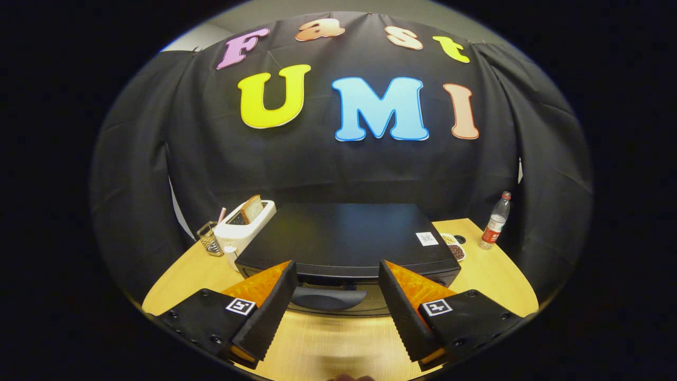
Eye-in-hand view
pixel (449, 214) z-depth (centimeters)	68.3
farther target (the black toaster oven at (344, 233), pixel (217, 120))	pixel (217, 120)
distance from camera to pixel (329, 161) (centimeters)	60.9
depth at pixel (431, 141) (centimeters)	57.4
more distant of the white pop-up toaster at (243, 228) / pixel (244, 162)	pixel (244, 162)
